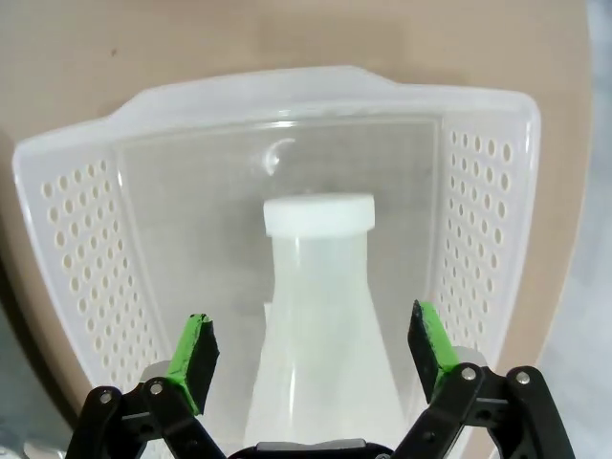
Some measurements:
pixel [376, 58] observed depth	0.164 meters
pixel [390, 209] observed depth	0.195 meters
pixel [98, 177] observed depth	0.163 meters
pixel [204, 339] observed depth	0.123 meters
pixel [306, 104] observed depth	0.104 meters
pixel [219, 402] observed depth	0.251 meters
